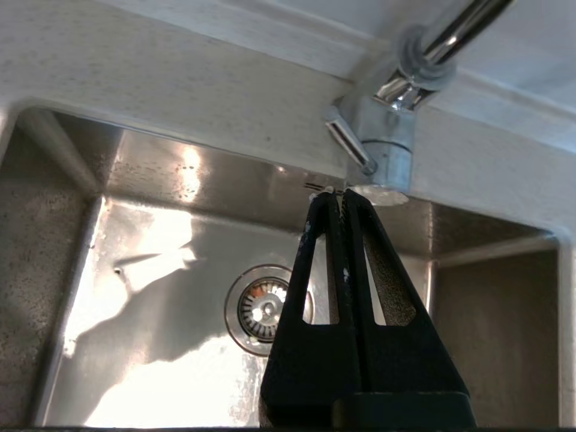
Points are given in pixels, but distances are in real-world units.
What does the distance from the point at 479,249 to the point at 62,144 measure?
1.501 feet

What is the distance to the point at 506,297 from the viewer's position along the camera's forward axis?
1.394 ft

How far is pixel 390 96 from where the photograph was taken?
0.858 feet

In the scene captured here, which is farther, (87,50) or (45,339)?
(45,339)

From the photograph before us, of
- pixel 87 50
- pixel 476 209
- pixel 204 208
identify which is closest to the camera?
pixel 87 50

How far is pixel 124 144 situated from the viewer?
339 mm

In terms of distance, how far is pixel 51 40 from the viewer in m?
0.30

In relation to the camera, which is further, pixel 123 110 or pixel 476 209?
pixel 476 209

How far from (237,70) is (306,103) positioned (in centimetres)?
6.5

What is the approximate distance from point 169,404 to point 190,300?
12.4cm

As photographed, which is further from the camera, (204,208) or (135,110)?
(204,208)

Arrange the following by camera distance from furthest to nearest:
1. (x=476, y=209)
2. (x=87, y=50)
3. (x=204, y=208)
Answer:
(x=204, y=208) > (x=476, y=209) > (x=87, y=50)

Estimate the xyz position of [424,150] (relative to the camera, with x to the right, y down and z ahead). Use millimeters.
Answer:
(131, -63, 375)

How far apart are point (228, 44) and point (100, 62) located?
4.00 inches

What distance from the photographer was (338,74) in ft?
1.16

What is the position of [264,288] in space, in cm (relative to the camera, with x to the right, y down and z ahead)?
(-3.2, 9.9, 53.1)

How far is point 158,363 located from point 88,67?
338 mm

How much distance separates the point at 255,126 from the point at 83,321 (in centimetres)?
31.4

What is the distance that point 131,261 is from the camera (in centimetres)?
49.0

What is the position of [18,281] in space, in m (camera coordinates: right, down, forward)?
(-0.236, 0.058, 0.349)

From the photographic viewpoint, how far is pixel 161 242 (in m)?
0.50

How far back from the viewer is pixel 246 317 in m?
0.52

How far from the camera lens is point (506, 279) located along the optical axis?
1.414 ft
